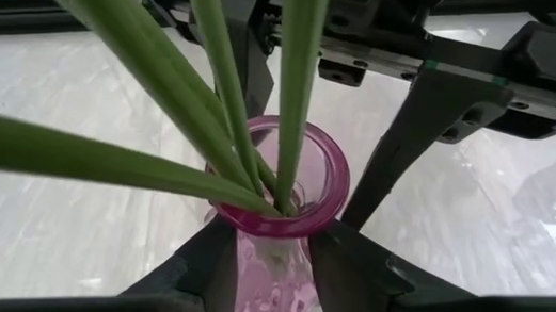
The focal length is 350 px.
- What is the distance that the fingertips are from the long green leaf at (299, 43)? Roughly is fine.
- 0.06 m
